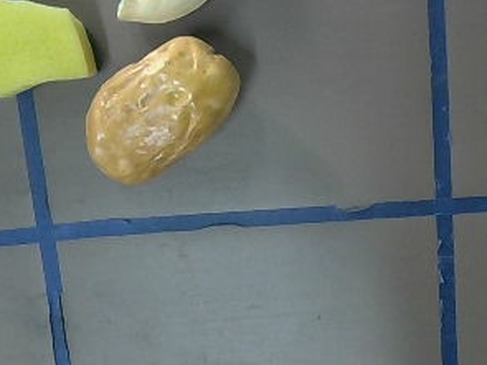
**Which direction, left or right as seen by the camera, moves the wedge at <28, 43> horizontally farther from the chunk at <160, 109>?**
Left.

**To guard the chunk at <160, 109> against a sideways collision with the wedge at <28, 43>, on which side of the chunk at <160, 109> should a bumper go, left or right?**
Left.

